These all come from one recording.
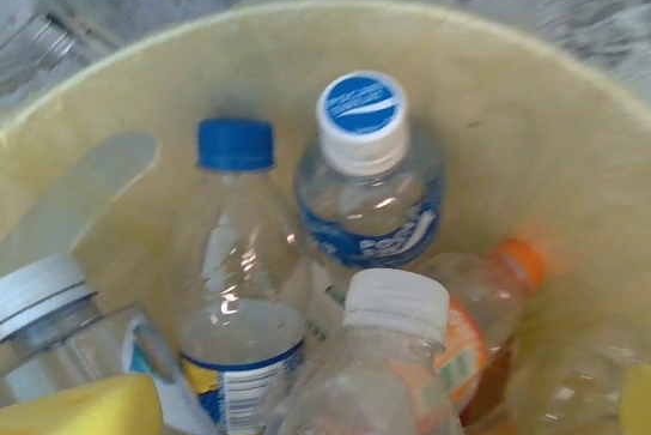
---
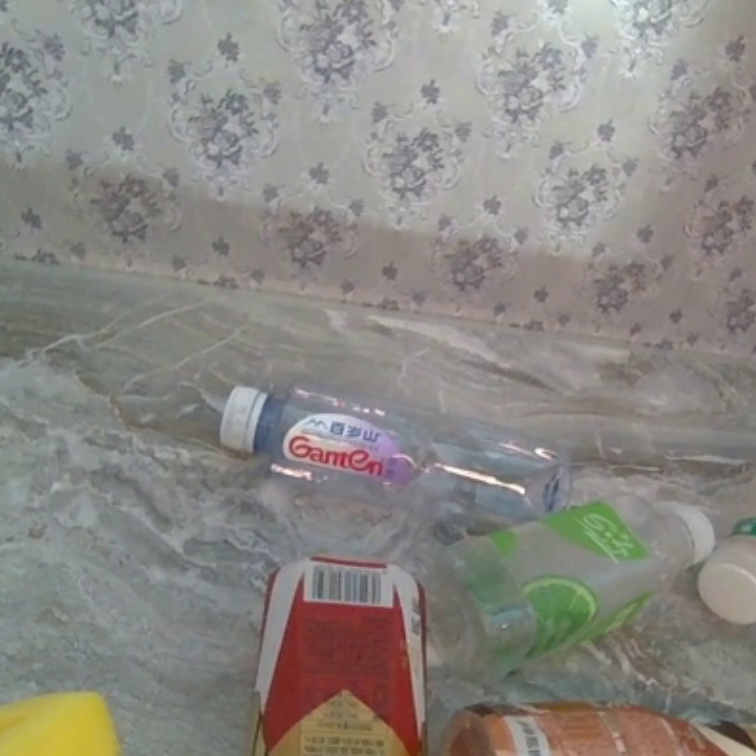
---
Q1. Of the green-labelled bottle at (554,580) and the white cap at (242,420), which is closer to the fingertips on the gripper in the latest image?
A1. green-labelled bottle

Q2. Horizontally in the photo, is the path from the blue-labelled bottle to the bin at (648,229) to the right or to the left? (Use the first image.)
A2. right

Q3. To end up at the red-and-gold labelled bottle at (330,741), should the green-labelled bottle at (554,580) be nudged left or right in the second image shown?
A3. left

